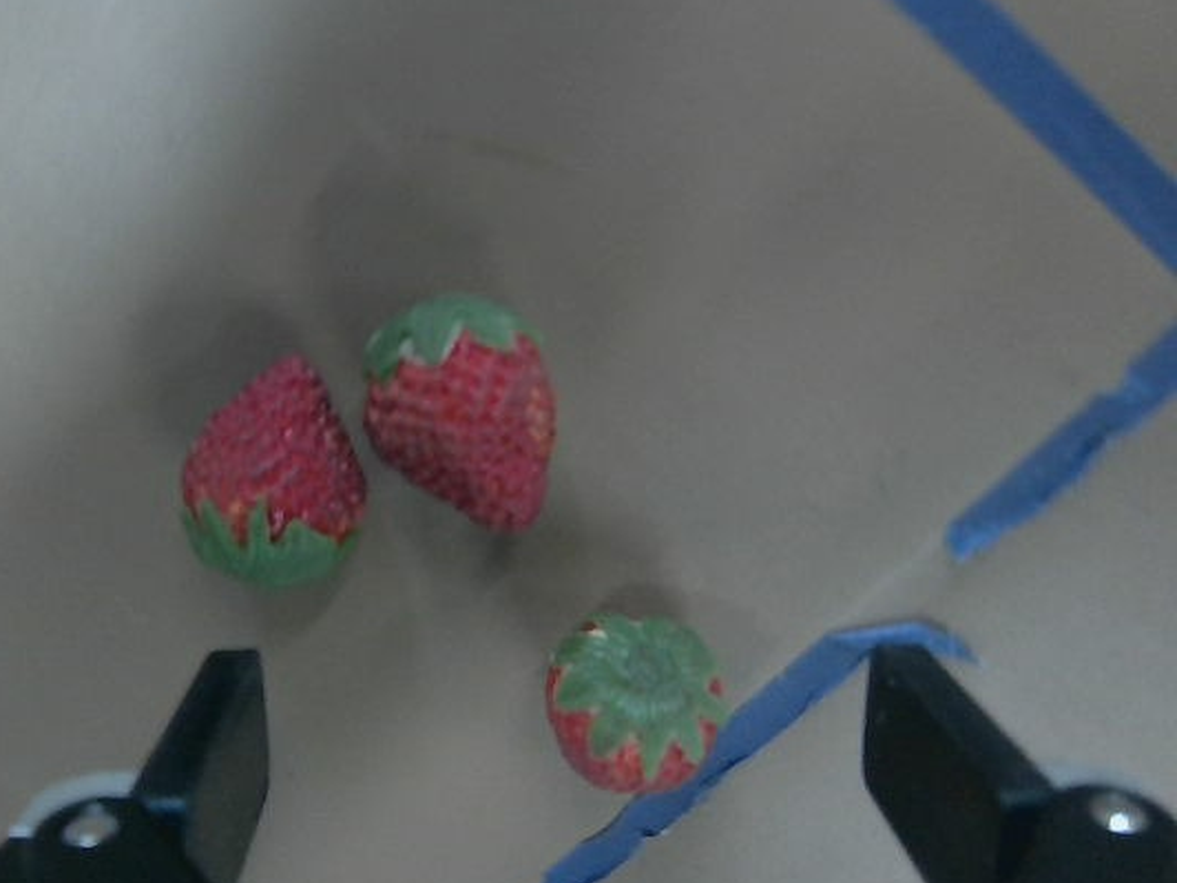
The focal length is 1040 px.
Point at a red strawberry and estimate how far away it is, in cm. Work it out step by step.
Position in the image: (275, 481)
Edge pixels: (230, 403), (310, 578)
Size in the image = sqrt((310 - 230)^2 + (578 - 403)^2) = 192 px
Physical size: about 3.3 cm
Distance = focal length * physical size / size in the image = 1040 * 3.3 / 192 = 17.9 cm
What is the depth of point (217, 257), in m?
0.183
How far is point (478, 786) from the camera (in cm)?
21.5
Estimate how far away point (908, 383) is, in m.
0.181
